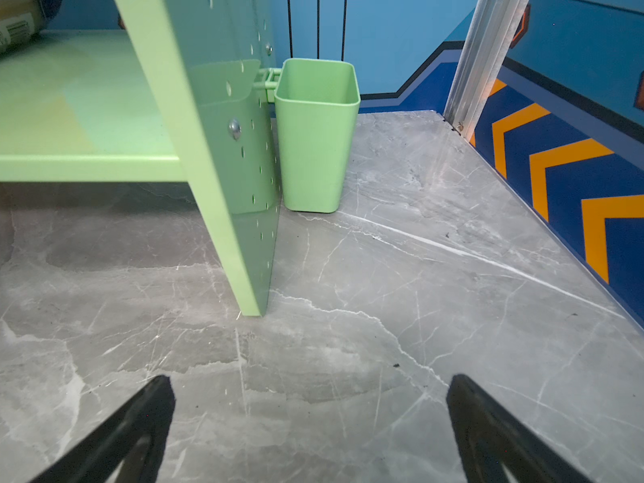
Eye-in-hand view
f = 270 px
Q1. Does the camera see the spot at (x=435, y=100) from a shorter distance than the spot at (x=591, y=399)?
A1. no

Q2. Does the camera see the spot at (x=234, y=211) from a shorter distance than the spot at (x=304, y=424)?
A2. yes

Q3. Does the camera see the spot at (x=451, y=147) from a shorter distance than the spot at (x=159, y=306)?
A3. no

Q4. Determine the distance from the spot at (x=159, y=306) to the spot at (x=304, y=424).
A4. They're about 13.0 centimetres apart.

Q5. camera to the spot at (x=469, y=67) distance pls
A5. Somewhere near 39.9 centimetres.

